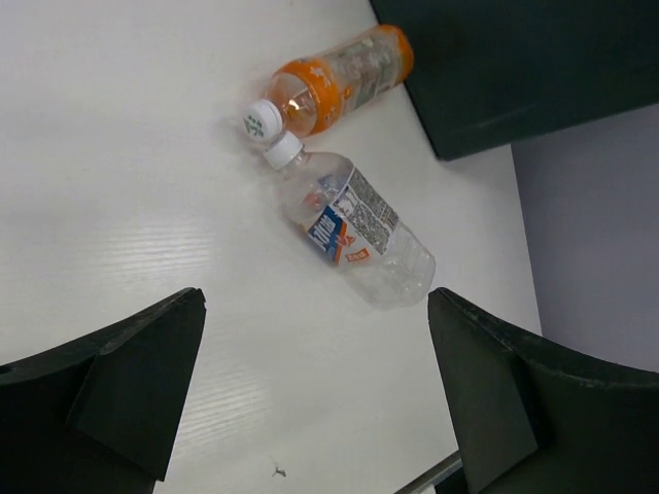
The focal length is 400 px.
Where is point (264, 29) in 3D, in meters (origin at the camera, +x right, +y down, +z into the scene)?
(-0.064, -0.208, 0.372)

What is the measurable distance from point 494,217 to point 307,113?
399 millimetres

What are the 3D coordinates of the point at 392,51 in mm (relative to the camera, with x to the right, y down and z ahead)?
(60, -198, 395)

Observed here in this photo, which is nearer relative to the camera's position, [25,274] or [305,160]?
[25,274]

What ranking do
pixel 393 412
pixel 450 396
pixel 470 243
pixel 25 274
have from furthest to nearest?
pixel 470 243, pixel 393 412, pixel 25 274, pixel 450 396

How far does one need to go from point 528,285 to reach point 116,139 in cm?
62.7

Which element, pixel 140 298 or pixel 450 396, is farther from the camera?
pixel 140 298

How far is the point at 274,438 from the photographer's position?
1.057ft

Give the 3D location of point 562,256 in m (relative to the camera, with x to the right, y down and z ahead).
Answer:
(0.398, 0.007, 0.691)

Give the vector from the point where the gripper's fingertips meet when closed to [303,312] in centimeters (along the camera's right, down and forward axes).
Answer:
(-2.0, 3.6, 20.8)

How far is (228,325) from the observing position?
309 mm

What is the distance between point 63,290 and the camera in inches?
9.58

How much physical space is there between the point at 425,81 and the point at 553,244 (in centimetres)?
40.1

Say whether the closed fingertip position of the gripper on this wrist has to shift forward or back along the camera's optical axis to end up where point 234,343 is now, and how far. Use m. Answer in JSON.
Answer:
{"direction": "forward", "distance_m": 0.161}

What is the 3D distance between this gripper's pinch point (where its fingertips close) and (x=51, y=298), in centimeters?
18.6

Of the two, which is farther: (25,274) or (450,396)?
(25,274)

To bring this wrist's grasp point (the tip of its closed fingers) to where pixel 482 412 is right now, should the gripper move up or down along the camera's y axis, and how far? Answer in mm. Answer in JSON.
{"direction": "down", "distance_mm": 24}

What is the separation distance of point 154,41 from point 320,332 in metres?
0.272

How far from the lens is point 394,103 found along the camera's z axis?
49.0 centimetres

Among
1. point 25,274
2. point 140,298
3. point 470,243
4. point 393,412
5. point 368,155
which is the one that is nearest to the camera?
point 25,274

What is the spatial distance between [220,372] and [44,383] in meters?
0.244

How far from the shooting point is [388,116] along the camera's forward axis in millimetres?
479

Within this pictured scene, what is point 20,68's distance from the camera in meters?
0.244

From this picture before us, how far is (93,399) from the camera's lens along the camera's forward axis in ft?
0.269

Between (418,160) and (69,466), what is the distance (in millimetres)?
484

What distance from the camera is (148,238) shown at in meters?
0.280

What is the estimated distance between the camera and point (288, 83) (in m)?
0.324
